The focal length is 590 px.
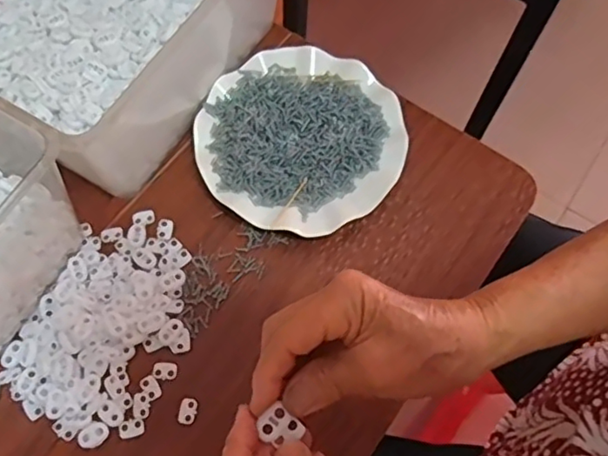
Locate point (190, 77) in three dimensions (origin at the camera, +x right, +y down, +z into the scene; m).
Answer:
(-0.104, -0.138, 0.536)

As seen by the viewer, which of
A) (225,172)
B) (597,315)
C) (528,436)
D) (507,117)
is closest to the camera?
(597,315)

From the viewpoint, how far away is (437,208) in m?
0.536

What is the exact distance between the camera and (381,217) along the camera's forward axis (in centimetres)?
52.1

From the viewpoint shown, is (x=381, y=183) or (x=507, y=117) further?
(x=507, y=117)

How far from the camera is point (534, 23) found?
28.41 inches

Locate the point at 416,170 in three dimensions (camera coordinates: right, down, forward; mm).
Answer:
(102, -53, 543)

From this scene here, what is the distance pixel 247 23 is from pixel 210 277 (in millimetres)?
263

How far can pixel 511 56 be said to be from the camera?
0.766 metres

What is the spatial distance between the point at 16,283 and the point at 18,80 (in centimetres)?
20.3

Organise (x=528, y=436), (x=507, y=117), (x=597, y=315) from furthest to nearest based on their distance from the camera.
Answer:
(x=507, y=117), (x=528, y=436), (x=597, y=315)

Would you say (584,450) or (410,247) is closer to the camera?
(584,450)

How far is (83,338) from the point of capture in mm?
456

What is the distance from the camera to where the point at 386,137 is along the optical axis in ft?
1.747

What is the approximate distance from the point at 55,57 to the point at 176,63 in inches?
4.61

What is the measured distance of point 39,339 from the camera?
46.1cm

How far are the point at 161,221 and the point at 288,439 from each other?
0.860ft

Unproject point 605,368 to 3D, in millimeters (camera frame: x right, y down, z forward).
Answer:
(183, 85, 367)

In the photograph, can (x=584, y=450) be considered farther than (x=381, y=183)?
No

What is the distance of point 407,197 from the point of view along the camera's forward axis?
1.751ft

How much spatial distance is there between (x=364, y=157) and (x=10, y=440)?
0.366 m

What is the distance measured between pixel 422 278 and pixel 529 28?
40.2 cm

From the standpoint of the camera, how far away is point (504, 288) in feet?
1.036
